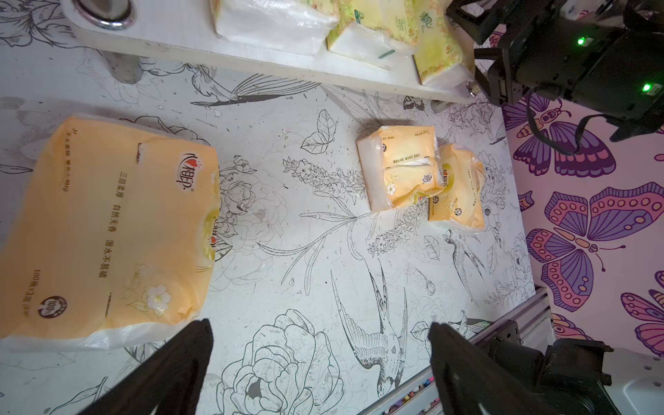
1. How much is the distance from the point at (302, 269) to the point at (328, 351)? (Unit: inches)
About 3.6 inches
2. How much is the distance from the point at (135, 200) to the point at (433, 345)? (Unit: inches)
About 7.4 inches
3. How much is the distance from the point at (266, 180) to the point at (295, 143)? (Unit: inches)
About 2.2 inches
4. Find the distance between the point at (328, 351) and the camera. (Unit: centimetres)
About 25.8 centimetres
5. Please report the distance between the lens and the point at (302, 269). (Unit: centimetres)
About 25.6 centimetres
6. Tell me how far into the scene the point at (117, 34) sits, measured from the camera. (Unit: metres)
About 0.146 metres
